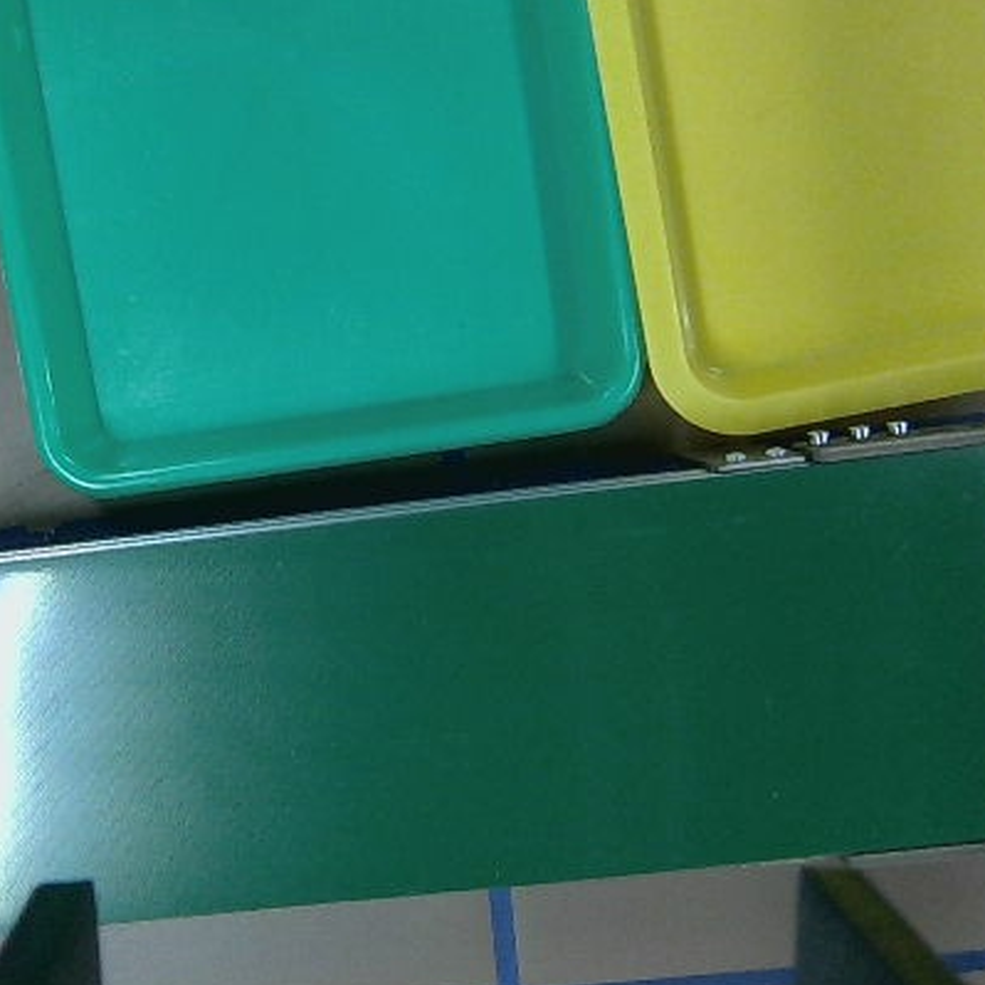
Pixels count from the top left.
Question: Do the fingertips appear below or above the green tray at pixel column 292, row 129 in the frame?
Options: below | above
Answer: below

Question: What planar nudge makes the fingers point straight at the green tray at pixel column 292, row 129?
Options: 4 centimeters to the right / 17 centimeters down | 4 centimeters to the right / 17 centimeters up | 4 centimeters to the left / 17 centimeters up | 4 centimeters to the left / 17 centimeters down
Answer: 4 centimeters to the left / 17 centimeters up

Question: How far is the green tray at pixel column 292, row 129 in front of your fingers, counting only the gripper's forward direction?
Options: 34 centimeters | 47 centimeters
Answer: 34 centimeters

